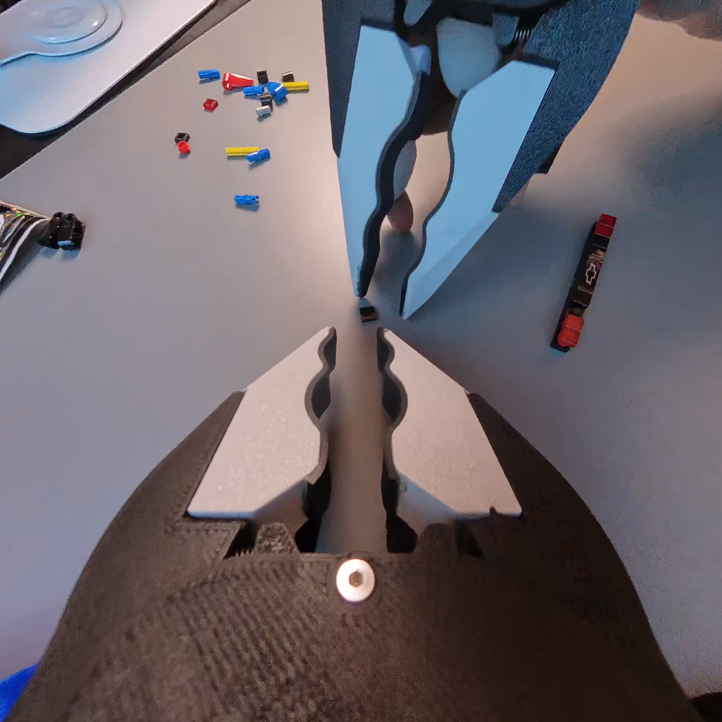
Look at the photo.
What distance separates the surface at (673, 279) from the surface at (425, 510)?
Answer:
~8.2 inches
What distance separates the surface at (451, 613) from the surface at (491, 255)?
Answer:
~7.2 inches
What distance separates the surface at (544, 249) from the surface at (219, 270)?
Answer:
~7.5 inches
From where the camera sits, does the surface at (491, 255) lie nearer than the surface at (425, 510)?
Answer:
no
How much more remote from the camera is the surface at (56, 222) than the surface at (451, 613)?
Answer:
~5.8 inches
In this image, is the surface at (544, 249) over 12 inches away from the camera?
Answer:
no
